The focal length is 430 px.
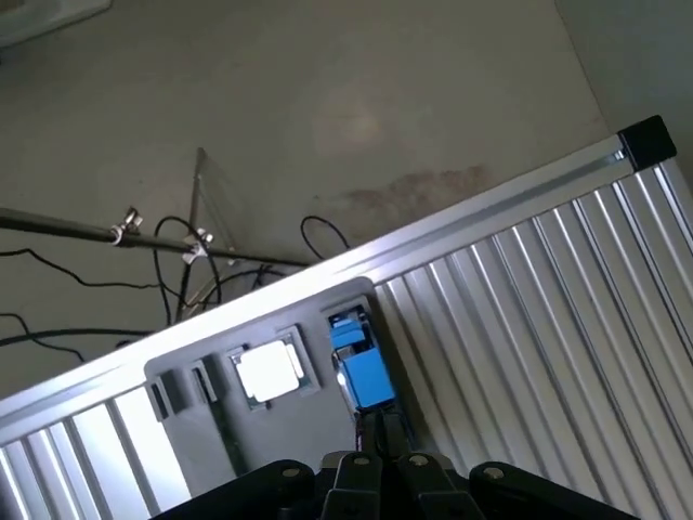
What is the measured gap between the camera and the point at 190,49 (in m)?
1.23

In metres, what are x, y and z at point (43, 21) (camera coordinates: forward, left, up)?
(1.209, 0.865, 0.699)

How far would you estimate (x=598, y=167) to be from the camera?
371 mm

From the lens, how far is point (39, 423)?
36.2 cm

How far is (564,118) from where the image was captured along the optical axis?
3.969 ft

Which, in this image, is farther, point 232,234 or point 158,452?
point 232,234

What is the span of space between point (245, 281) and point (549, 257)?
903mm

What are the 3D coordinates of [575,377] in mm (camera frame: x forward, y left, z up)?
(366, -199, -98)

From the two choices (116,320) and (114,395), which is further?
(116,320)

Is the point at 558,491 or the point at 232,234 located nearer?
the point at 558,491

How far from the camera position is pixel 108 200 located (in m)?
1.20

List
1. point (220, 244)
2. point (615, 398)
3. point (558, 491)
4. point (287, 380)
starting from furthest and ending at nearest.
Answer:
1. point (220, 244)
2. point (615, 398)
3. point (287, 380)
4. point (558, 491)

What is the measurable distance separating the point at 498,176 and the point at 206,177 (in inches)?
32.62

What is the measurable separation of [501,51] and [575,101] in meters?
0.26

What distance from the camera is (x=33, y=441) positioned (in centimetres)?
36.3

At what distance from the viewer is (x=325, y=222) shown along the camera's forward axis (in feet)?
3.92

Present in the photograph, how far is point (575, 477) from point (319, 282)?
0.28m

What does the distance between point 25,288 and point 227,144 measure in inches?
28.34

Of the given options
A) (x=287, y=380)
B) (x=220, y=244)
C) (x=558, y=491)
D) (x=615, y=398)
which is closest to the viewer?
(x=558, y=491)

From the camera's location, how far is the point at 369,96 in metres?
1.22

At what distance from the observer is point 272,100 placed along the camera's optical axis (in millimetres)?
1216

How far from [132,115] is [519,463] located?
4.244 feet

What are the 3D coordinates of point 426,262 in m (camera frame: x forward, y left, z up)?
(0.369, -0.069, 0.002)
